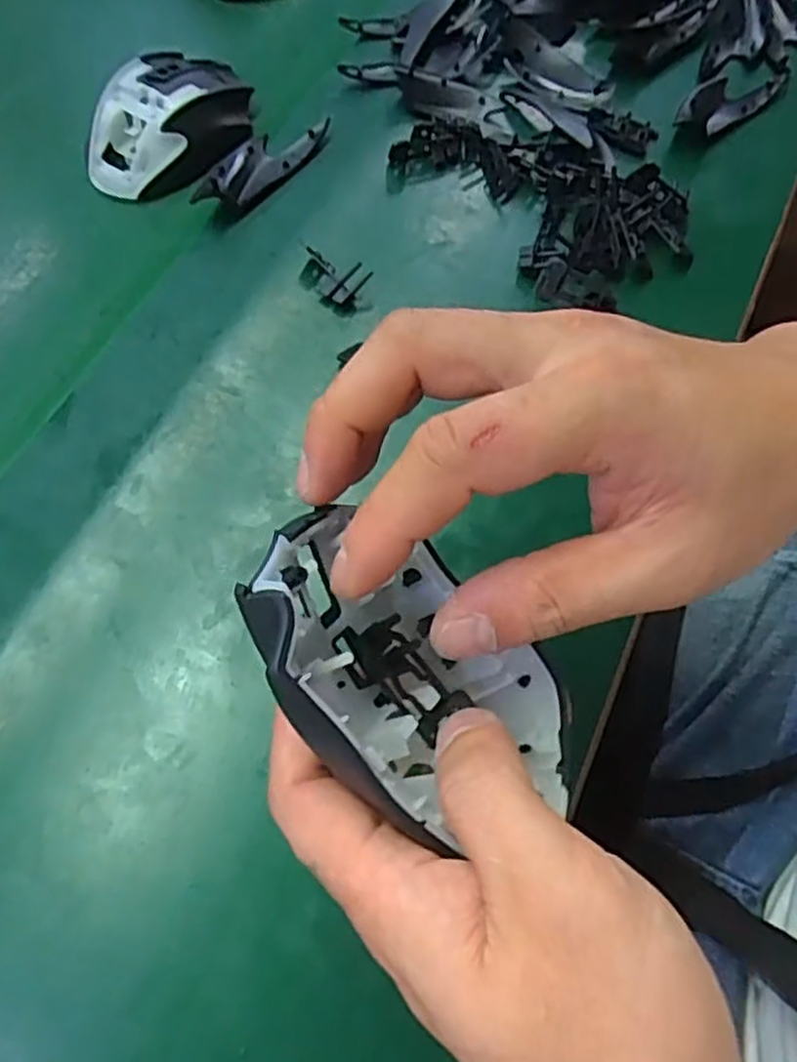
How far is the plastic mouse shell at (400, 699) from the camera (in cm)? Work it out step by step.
Edges: (278, 529), (565, 816)
Real span ≈ 11.7 cm
Apparent span = √((565 − 278)² + (816 − 529)²) = 406 px
Focal length ≈ 770 px
Distance from the camera = focal length × real span ÷ apparent span = 770 × 11.7 ÷ 406 = 22.2 cm
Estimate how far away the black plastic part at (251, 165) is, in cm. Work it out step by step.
Edges: (190, 202), (329, 118)
Real span ≈ 9.4 cm
Apparent span = √((329 − 190)² + (202 − 118)²) = 162 px
Distance from the camera = focal length × real span ÷ apparent span = 770 × 9.4 ÷ 162 = 44.7 cm
